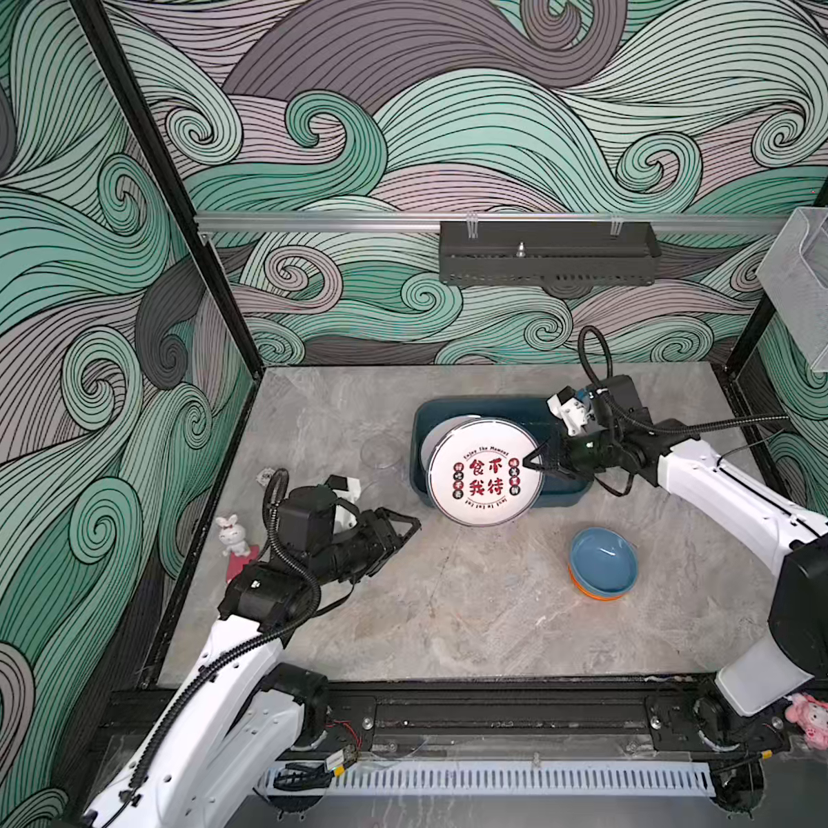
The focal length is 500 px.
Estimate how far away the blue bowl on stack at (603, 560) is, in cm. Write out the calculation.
Endpoints: (570, 544), (636, 577)
Real size ~ 12.0 cm
Apparent size = sqrt((636 - 570)**2 + (577 - 544)**2) = 74 px
Distance from the camera = focal length * real size / apparent size = 500 * 12.0 / 74 = 81.1 cm
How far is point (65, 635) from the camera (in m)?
0.695
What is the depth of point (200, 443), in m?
1.048
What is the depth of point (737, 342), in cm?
123.1
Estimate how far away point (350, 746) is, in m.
0.716
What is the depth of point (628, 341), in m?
1.248
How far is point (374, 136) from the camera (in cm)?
88.0
